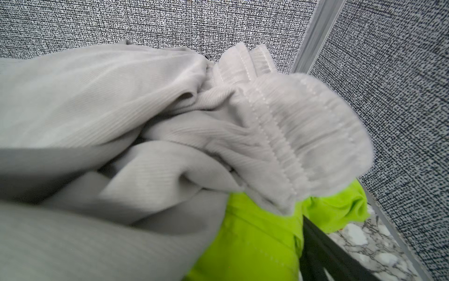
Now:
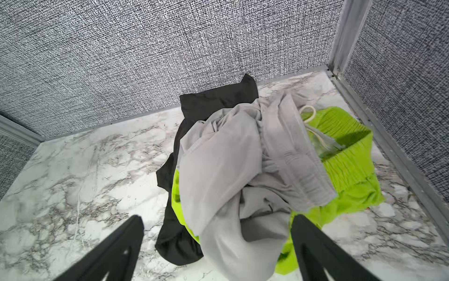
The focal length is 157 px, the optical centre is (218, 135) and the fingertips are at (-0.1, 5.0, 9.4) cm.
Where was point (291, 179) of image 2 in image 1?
[261, 115]
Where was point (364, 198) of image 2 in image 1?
[346, 208]
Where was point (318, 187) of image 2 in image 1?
[333, 134]
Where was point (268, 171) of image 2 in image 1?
[211, 105]
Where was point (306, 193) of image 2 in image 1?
[298, 149]
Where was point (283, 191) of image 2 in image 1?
[237, 146]
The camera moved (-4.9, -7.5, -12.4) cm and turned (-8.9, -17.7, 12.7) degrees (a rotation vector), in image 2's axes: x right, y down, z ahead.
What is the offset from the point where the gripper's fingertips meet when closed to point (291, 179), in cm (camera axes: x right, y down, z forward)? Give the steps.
Same point in image 1: (261, 115)
Lens distortion: small
Corrected for the turn = (261, 115) rotated by (8.9, 17.7, -12.7) degrees = (313, 68)
Parallax in y = 68 - 179 = -111 px
Pixels from centre = 68 - 135 = -67 px
Depth = (focal length * move down - pixels from centre * move ahead) / parallax = (157 * (-7.5) - (-67) * (-12.4)) / (-111) = (-1177.5 - 830.8) / (-111) = -2008.3 / (-111) = 18.1 cm
Right of the camera ~ 8.5 cm
Down from the camera ~ 4.8 cm
Offset = (right, down, depth) - fingertips = (8.5, 4.8, 18.1) - (-0.1, 5.0, 9.4) = (8.6, -0.2, 8.7) cm
Between the fingers? no
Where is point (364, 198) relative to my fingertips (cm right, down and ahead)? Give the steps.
Same point in image 1: (346, 208)
Lens distortion: small
Corrected for the turn = (346, 208) rotated by (8.9, 17.7, -12.7) degrees = (463, 158)
Parallax in x = 463 - 364 = 99 px
Pixels from centre = 463 - 218 = 245 px
Depth = (focal length * move right - pixels from centre * move ahead) / parallax = (157 * (-4.9) - 245 * (-12.4)) / 99 = (-769.3 - (-3038)) / 99 = 2268.7 / 99 = 22.9 cm
Right of the camera ~ 21.3 cm
Down from the camera ~ 8.6 cm
Offset = (right, down, depth) - fingertips = (21.3, 8.6, 22.9) - (-0.1, 5.0, 9.4) = (21.4, 3.6, 13.5) cm
Between the fingers? no
